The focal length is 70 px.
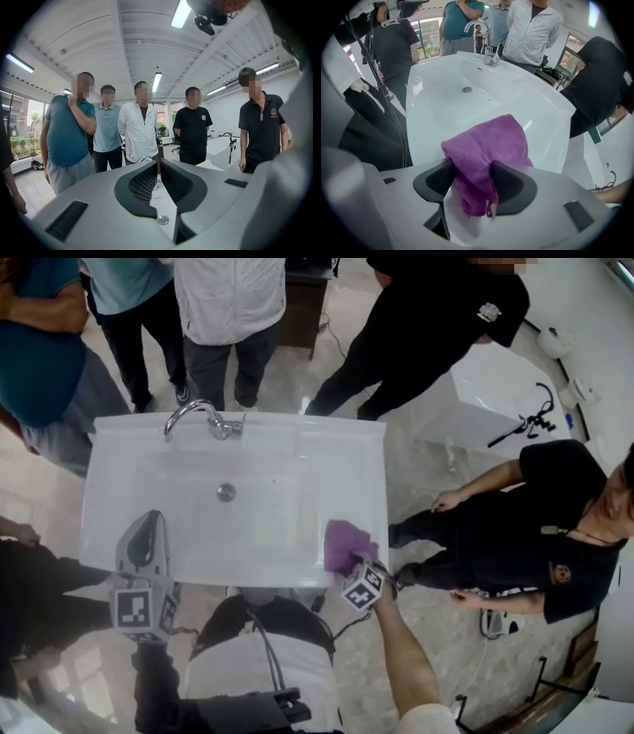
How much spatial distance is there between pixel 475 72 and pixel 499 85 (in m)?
0.202

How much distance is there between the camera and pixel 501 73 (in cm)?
32.0

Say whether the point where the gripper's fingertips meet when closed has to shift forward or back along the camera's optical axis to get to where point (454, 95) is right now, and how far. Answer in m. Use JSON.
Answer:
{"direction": "forward", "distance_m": 0.314}

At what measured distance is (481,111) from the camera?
35.4 centimetres

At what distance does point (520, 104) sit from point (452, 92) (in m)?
0.394

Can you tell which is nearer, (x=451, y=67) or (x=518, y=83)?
(x=518, y=83)

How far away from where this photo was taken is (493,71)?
0.335m

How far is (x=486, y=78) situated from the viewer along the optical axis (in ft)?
1.247

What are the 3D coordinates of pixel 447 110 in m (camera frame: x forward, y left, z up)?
(0.364, 0.144, 0.072)

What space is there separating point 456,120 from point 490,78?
0.957ft

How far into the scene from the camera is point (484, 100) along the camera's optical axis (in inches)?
15.37

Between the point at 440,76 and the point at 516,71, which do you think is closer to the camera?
the point at 516,71

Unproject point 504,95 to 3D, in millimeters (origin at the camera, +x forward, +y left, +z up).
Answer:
(341, -142, 149)

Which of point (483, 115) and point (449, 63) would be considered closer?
point (483, 115)

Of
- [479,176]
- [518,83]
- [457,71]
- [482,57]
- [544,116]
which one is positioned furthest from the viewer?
[457,71]

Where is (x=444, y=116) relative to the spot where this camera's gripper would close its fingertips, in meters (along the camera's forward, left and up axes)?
(0.237, 0.146, 0.090)

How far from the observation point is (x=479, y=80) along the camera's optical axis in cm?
42.1

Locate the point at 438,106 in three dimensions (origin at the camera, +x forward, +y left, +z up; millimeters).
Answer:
(380, 207, 100)

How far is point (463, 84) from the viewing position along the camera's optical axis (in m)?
0.476

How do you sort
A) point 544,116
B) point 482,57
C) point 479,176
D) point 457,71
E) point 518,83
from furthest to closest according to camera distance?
point 457,71 > point 482,57 > point 518,83 > point 544,116 > point 479,176

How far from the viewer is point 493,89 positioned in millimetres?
378

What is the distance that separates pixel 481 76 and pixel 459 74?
248 mm

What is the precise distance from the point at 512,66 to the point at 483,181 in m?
0.489

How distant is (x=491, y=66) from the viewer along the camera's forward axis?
1.181ft

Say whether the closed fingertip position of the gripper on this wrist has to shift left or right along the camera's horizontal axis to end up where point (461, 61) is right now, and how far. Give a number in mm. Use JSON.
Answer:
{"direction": "left", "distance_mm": 105}

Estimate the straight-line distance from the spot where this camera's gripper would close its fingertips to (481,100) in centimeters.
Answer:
34.2

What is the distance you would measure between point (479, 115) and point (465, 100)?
0.132 meters
